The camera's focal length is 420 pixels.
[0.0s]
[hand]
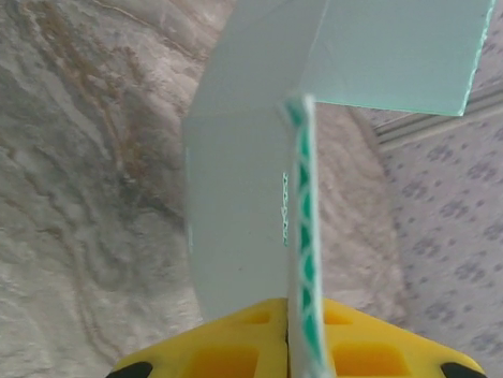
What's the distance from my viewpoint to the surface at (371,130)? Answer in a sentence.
The camera is 80.0 cm from the surface at (371,130).
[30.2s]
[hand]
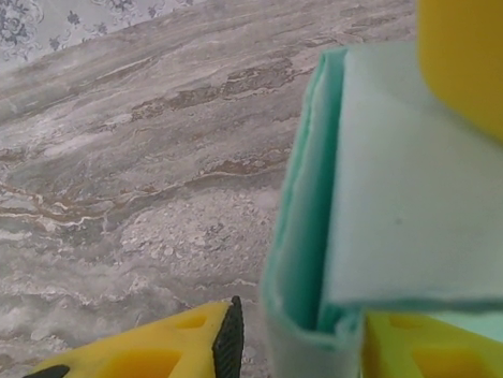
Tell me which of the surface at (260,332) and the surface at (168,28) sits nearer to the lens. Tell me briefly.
the surface at (260,332)
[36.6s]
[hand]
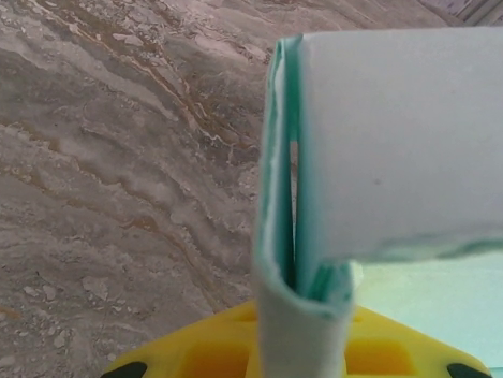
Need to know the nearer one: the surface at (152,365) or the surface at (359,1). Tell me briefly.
The surface at (152,365), it seems.
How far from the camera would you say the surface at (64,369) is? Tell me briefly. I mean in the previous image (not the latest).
About 6.7 cm from the camera.
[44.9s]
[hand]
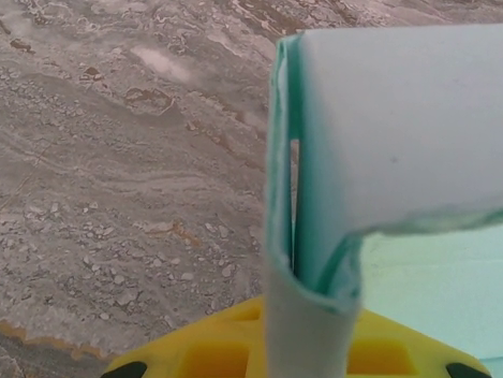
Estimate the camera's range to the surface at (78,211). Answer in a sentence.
I'd say 17.0 cm.
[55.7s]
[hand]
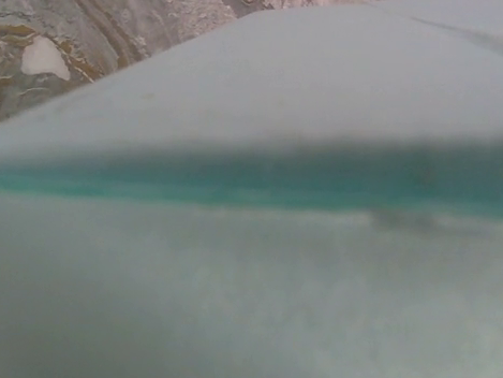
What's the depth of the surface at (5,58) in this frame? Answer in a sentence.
It's 17.8 cm away.
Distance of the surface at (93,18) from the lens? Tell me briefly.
20.9 cm from the camera.
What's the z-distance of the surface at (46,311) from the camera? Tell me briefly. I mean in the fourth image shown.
Somewhere near 15.1 cm.
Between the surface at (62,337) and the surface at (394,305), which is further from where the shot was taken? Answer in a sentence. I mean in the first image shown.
The surface at (394,305) is deeper.
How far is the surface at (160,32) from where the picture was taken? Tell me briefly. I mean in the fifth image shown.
Approximately 24.3 cm.
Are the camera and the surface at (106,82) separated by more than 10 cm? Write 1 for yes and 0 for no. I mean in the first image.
1
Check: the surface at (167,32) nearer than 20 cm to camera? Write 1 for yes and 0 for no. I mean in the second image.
0
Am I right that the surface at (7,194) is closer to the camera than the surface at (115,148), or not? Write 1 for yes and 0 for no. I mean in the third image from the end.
1
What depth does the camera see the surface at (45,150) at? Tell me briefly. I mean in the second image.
Depth: 26.0 cm.
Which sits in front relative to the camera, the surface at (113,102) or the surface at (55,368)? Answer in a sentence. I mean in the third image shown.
The closer one is the surface at (55,368).
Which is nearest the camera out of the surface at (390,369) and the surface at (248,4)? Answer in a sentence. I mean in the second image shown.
It looks like the surface at (390,369) is nearer.
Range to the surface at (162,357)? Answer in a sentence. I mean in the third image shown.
That's 6.9 cm.
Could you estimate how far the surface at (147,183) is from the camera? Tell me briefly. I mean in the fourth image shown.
18.4 cm or so.
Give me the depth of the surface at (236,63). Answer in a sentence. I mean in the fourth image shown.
It's 23.0 cm away.
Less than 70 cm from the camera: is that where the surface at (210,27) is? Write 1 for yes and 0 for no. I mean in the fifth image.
1
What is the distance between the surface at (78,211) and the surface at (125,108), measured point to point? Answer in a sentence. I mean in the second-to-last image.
I'd say 5.6 cm.
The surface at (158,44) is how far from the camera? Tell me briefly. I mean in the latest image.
Close to 24.3 cm.
